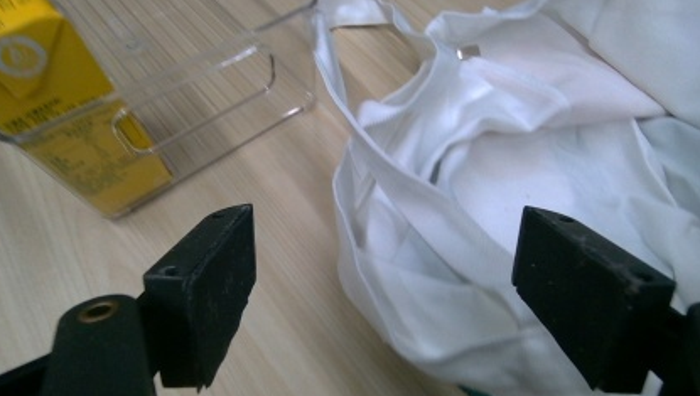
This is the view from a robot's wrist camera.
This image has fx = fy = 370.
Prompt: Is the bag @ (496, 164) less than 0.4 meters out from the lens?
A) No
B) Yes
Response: B)

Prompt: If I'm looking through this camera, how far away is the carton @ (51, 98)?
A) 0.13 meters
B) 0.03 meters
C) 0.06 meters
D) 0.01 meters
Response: A)

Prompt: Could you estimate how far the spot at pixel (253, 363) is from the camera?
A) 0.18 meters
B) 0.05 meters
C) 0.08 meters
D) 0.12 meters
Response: A)

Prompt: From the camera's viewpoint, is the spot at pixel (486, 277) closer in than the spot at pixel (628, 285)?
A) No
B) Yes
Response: A)

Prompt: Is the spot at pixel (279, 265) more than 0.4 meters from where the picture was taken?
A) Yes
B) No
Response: B)

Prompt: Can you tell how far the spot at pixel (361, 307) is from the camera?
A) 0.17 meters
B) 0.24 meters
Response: A)

